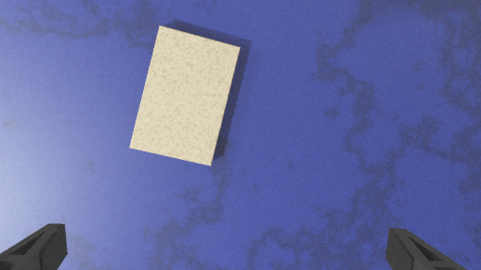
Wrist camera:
Along the approach axis only, how far from the fingertips to the box located at (184,96)?
A. 101 cm
B. 200 cm
C. 26 cm
D. 51 cm
=> C. 26 cm
Along the approach axis only, how far from the fingertips to the spot at (195,77)?
A. 17 cm
B. 26 cm
=> B. 26 cm
The spot at (456,190): how far in front of the fingers, along the direction the hand points?
A. 30 cm
B. 14 cm
C. 44 cm
D. 21 cm
=> A. 30 cm
Where does the box located at (184,96) sit, left or right, with respect to the gripper?
A. left
B. right
=> A. left
Estimate the left/right move needed to align the gripper with the spot at (456,190).
A. left: 26 cm
B. right: 26 cm
=> B. right: 26 cm
Where does the spot at (195,77) sit, left or right, with respect to the gripper?
A. right
B. left
=> B. left
